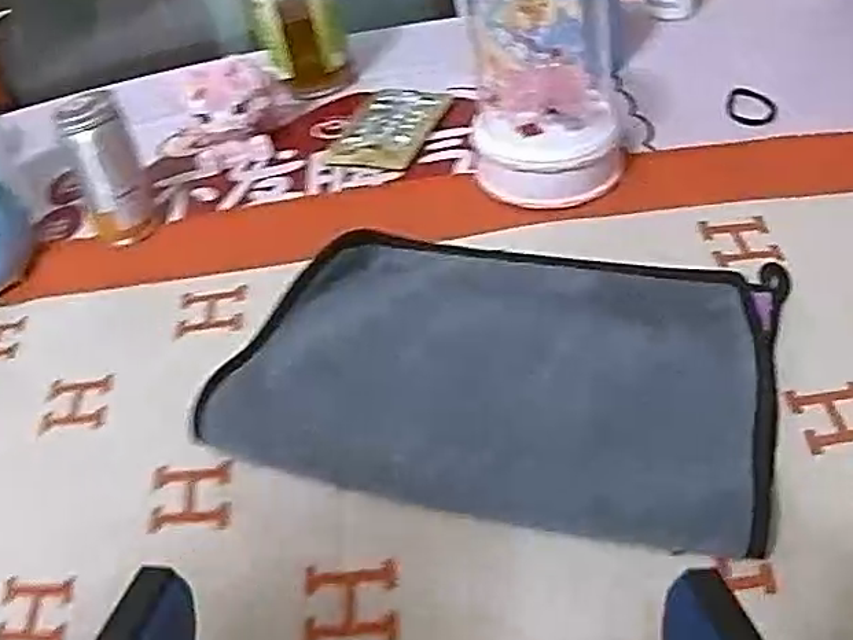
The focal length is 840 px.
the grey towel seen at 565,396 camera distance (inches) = 17.5
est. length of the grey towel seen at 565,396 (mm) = 310
